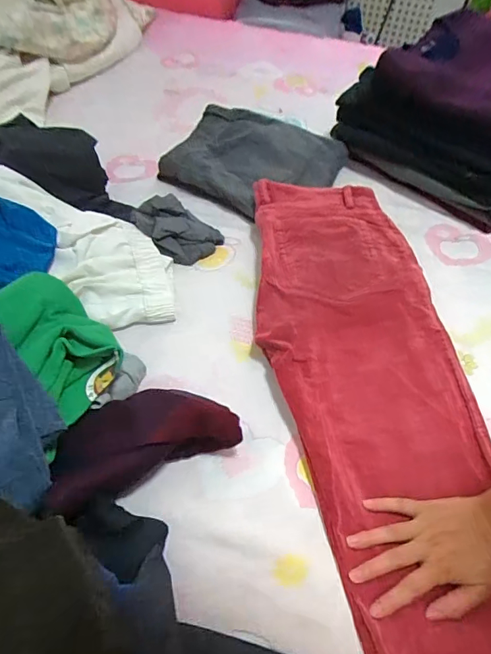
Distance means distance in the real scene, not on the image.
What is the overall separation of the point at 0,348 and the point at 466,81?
831 millimetres

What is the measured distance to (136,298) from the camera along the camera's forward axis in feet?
2.055

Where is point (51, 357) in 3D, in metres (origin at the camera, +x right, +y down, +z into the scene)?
(-0.215, 0.034, 0.473)

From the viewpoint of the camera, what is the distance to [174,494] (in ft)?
1.570

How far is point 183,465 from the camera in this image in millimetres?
502

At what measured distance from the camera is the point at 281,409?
21.25 inches

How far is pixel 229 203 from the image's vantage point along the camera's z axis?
0.779 m

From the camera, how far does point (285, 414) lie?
0.534 metres

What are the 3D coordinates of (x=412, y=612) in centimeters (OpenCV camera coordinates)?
(15.8, 27.0, 40.7)

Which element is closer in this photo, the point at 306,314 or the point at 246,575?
the point at 246,575

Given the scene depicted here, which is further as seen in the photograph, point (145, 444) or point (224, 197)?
point (224, 197)

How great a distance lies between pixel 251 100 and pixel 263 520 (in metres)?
1.049

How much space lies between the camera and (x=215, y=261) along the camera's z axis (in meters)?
0.708

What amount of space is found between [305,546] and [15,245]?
553 millimetres

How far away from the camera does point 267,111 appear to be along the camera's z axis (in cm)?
102.0

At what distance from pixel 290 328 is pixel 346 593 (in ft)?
1.013

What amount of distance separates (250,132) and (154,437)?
60.0 cm

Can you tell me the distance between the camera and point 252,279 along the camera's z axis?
2.244ft

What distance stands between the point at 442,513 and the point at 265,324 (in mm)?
297

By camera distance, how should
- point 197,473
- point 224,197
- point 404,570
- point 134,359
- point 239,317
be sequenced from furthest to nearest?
point 224,197
point 239,317
point 134,359
point 197,473
point 404,570

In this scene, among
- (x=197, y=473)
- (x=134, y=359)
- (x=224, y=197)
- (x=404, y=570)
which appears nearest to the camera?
(x=404, y=570)

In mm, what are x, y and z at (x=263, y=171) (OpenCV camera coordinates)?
(32, -285, 797)
